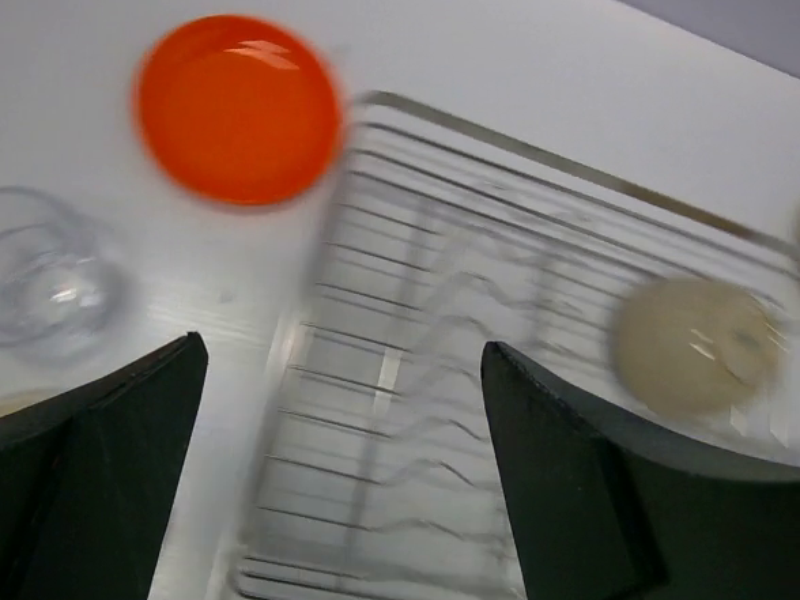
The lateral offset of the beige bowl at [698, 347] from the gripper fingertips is 9.4 inches to the right.
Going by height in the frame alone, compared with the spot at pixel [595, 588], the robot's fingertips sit higher.
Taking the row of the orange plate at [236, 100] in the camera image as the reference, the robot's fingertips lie below it.
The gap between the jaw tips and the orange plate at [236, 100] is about 12.2 inches.
